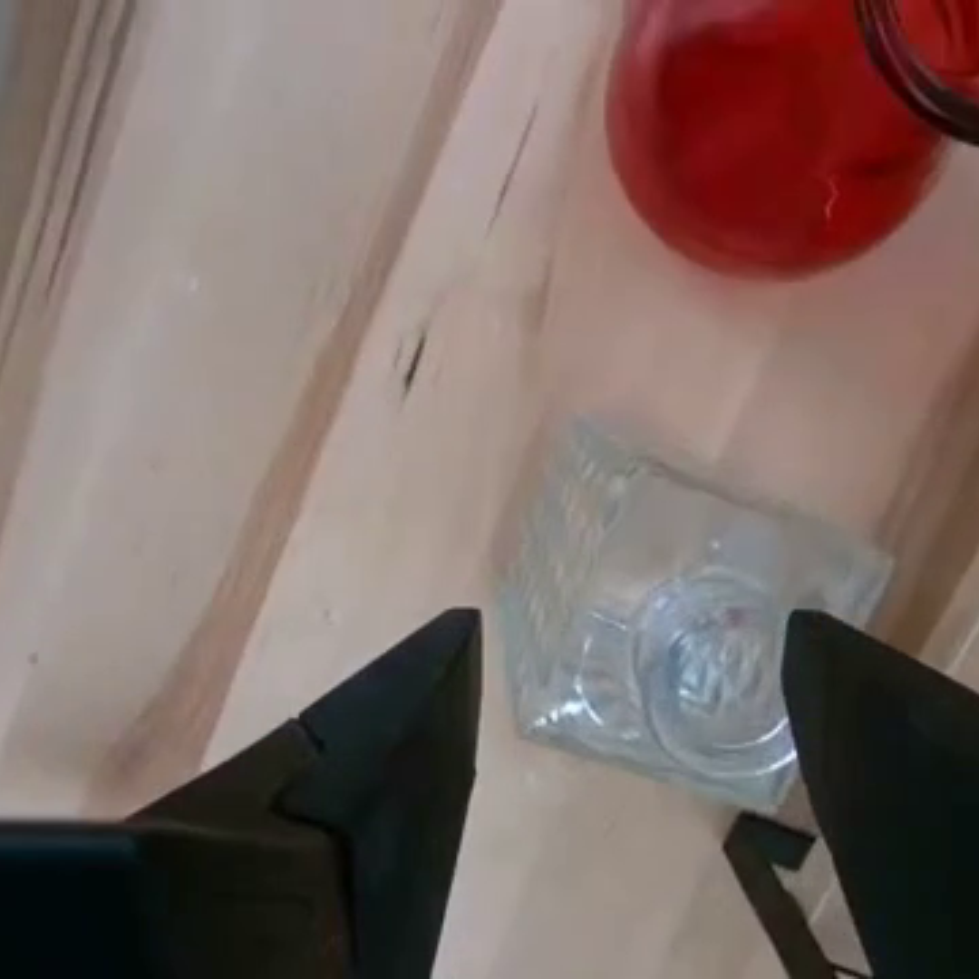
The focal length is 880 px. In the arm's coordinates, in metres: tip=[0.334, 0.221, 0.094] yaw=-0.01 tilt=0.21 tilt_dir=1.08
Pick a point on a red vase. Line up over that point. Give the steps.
Red vase: at (792, 104)
Going straight down, the gripper lands at: (611, 585)
Error right in the picture ≈ 0.030 m
Error up in the picture ≈ 0.076 m
Picture right, in the arm's axes = (cos(yaw), sin(yaw)) = (cos(-0.01), sin(-0.01)) = (1.000, -0.010)
Picture up, in the arm's axes = (-sin(yaw), cos(yaw)) = (0.010, 1.000)
Move = error right × picture right + error up × picture up = 0.030 × (1.000, -0.010) + 0.076 × (0.010, 1.000) = (0.031, 0.076) m
Goal = tip + move = (0.334, 0.221) + (0.031, 0.076) = (0.365, 0.297) m
Length of the move = √(0.031² + 0.076²) = 0.082 m
Lined up to begin with (within 0.02 m)? 0.082 ≥ 0.02, so no
